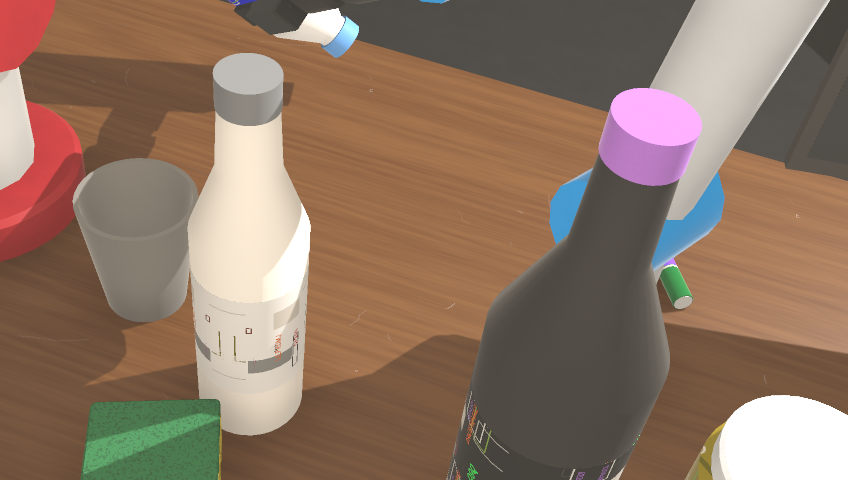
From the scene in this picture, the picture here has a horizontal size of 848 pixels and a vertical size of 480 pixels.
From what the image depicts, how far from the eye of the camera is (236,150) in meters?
0.446

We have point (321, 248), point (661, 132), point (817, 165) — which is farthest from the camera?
point (321, 248)

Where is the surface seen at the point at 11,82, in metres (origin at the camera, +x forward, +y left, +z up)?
(0.611, 0.250, 0.095)

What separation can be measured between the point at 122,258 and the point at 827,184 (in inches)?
21.41

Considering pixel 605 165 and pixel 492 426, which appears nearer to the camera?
pixel 605 165

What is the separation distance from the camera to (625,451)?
416 mm

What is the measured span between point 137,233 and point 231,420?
5.74 inches

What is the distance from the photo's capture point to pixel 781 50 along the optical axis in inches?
17.09

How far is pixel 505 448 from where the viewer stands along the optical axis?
414 mm

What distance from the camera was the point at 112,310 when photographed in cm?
62.8

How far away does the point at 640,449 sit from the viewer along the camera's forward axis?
0.600m

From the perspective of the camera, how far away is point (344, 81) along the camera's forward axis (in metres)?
0.821

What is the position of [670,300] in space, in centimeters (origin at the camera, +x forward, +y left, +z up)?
(68.4, -16.7, -4.1)

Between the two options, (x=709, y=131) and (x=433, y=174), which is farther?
(x=433, y=174)

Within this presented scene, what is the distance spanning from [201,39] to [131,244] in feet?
1.069

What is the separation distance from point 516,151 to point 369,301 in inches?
7.80

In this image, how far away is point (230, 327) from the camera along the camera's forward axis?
509mm
